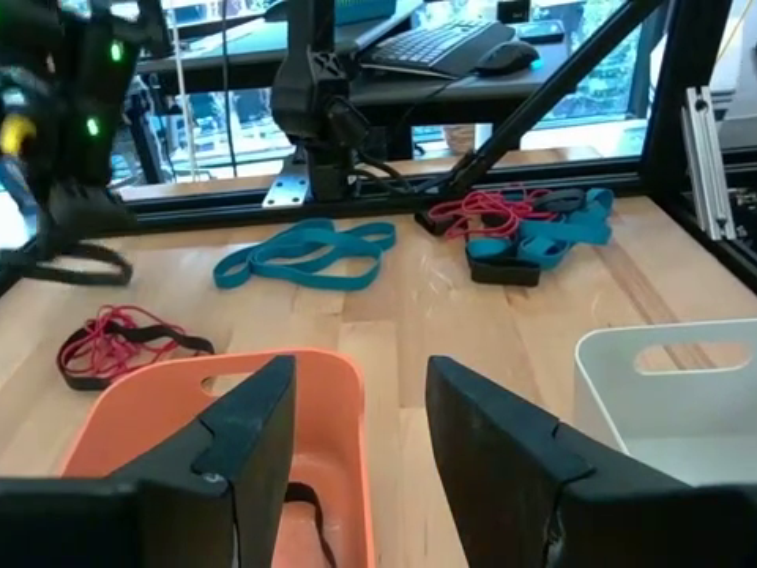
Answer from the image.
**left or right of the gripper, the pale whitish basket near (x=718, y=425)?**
Right.

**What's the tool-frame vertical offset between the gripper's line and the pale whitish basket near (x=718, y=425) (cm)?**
Down: 11.5 centimeters.

